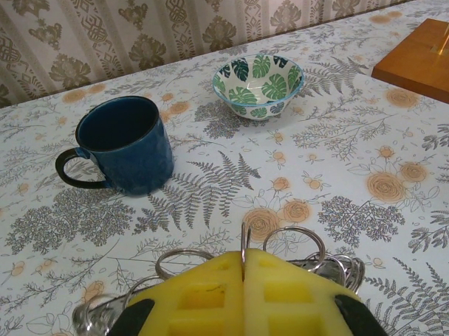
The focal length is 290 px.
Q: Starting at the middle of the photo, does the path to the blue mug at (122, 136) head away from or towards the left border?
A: Towards.
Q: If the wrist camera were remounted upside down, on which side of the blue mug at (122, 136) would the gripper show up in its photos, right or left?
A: Left.
